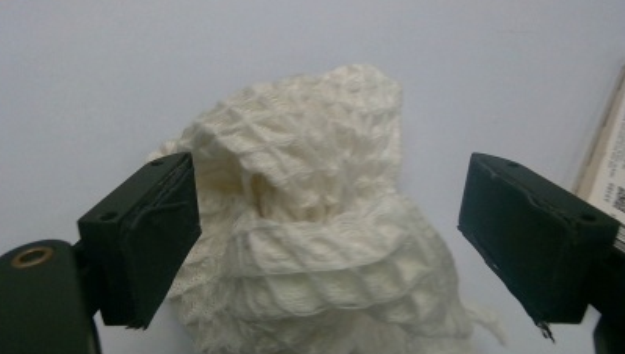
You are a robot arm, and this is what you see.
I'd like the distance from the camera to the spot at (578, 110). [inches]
Roughly 8.3in.
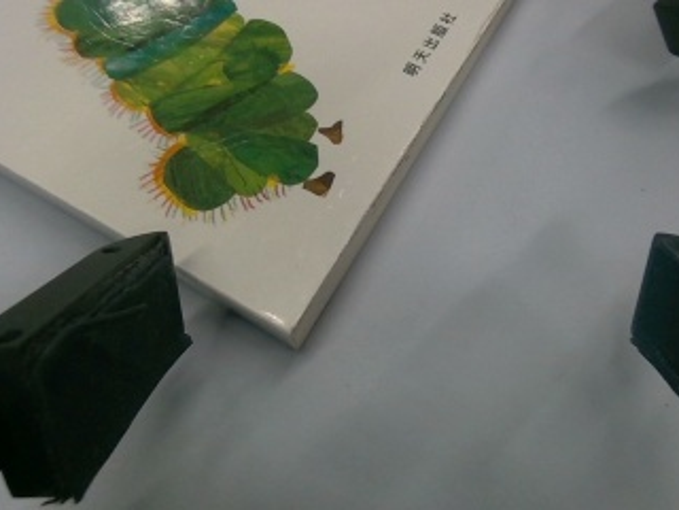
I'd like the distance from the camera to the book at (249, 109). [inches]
Roughly 4.4in.
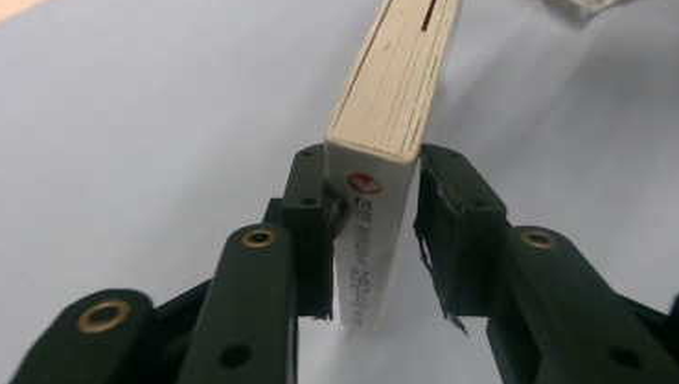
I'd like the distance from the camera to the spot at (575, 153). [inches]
Roughly 9.4in.
